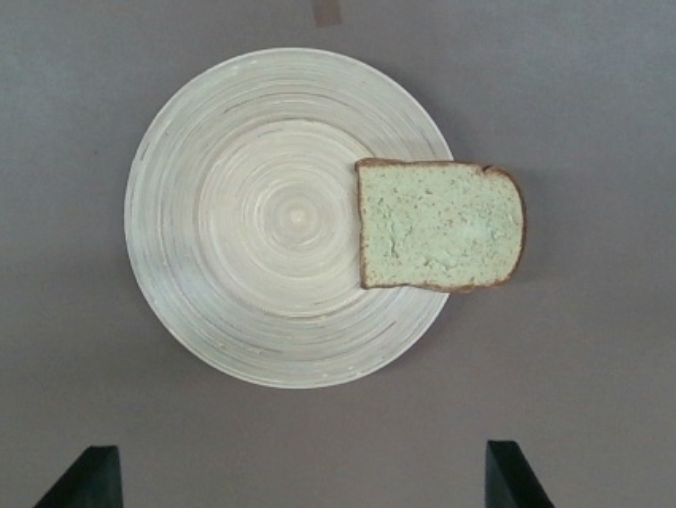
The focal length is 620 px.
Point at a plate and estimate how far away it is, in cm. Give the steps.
Position in the image: (242, 183)
Opposite edges: (281, 385), (292, 48)
Size in the image = √((292 − 281)² + (385 − 48)²) = 337 px
True size ≈ 30.7 cm
Depth = focal length × true size ÷ size in the image = 620 × 30.7 ÷ 337 = 56.5 cm
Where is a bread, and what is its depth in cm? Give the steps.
Position in the image: (441, 222)
Opposite edges: (361, 225), (524, 225)
Size in the image = 524 − 361 = 163 px
True size ≈ 13.8 cm
Depth = focal length × true size ÷ size in the image = 620 × 13.8 ÷ 163 = 52.5 cm
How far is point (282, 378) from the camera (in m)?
0.577
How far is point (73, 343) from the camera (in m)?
0.609
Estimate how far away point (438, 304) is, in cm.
55.8
